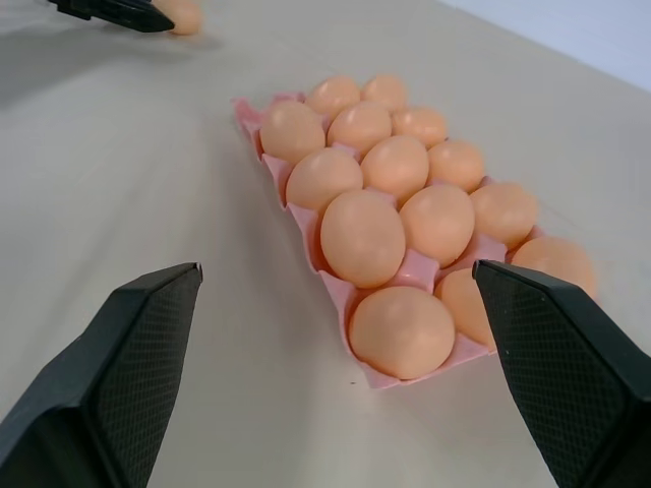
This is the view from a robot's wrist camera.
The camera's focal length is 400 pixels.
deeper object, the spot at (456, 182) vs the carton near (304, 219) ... the spot at (456, 182)
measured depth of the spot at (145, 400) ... 0.069 meters
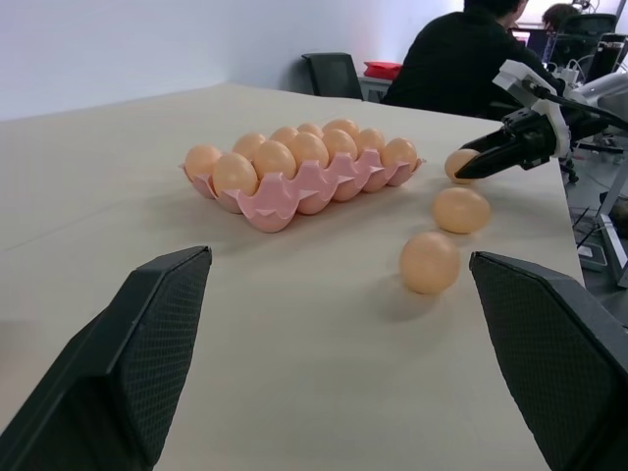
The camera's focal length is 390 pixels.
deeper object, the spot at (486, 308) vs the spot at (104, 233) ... the spot at (104, 233)
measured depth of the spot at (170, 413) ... 0.074 meters
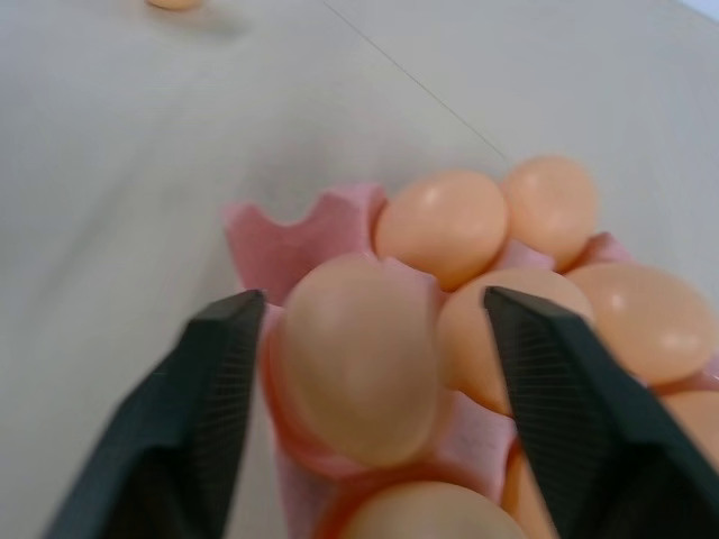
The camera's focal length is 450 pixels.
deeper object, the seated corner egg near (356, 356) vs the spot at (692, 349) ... the spot at (692, 349)
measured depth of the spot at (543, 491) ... 0.077 meters
